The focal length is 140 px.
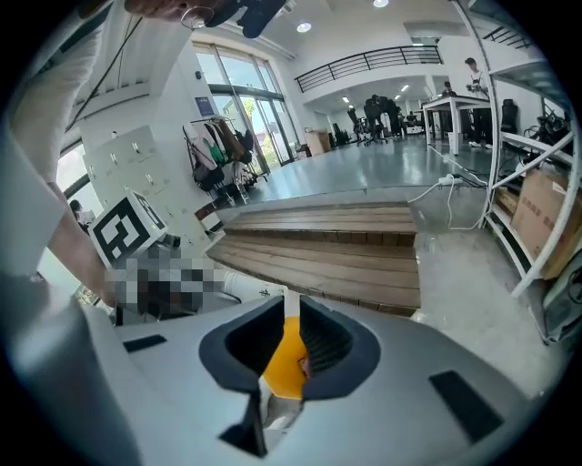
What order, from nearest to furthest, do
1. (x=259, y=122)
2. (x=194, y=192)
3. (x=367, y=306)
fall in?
(x=367, y=306) → (x=194, y=192) → (x=259, y=122)

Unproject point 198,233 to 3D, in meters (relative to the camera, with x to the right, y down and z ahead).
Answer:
(-1.359, 0.052, 1.776)

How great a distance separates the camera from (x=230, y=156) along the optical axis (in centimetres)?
203.9

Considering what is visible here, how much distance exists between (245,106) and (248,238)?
153.50 inches

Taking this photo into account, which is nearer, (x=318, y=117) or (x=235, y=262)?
(x=235, y=262)

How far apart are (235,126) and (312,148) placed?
2919 mm

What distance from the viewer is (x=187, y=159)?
1663 mm

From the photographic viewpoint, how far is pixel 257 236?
4.091 feet

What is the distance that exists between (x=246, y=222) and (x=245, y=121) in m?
3.23

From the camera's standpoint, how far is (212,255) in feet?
4.24

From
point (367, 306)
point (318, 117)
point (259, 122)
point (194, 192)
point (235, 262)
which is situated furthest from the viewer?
point (318, 117)

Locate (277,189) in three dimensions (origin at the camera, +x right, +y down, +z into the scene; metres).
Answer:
(-0.182, -0.525, 1.741)

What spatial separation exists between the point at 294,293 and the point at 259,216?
92.0cm

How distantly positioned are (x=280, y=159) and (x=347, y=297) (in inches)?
174.36

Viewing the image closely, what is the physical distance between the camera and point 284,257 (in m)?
0.91

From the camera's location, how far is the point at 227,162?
212.8 cm

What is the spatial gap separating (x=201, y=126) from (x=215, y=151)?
1.615ft

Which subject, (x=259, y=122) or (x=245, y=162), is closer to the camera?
(x=245, y=162)

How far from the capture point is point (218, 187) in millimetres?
2145

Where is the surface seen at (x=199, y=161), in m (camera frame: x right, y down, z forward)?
(-1.392, -1.034, 1.714)

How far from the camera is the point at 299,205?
1247 mm

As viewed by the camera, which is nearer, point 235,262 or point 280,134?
point 235,262

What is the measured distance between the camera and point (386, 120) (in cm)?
331.7
